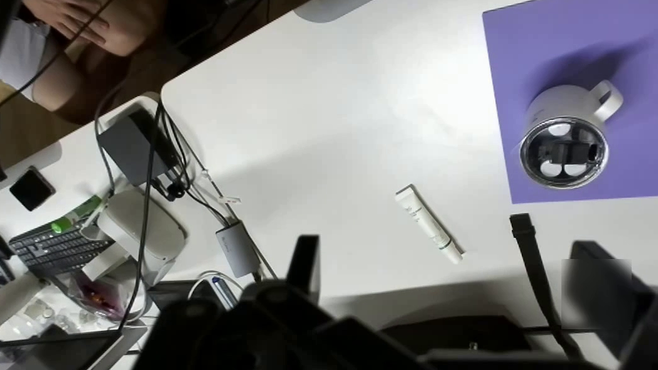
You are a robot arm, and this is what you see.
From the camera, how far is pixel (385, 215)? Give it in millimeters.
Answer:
About 729 mm.
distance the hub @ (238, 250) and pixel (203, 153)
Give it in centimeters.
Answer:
Roughly 19.4 cm in a straight line.
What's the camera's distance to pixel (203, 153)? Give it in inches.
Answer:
About 32.4 in from the camera.
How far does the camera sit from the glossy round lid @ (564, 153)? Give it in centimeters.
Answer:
Estimated at 46.8 cm.
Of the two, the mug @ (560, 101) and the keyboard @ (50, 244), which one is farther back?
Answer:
The keyboard sits farther back.
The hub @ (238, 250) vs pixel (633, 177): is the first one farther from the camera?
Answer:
yes
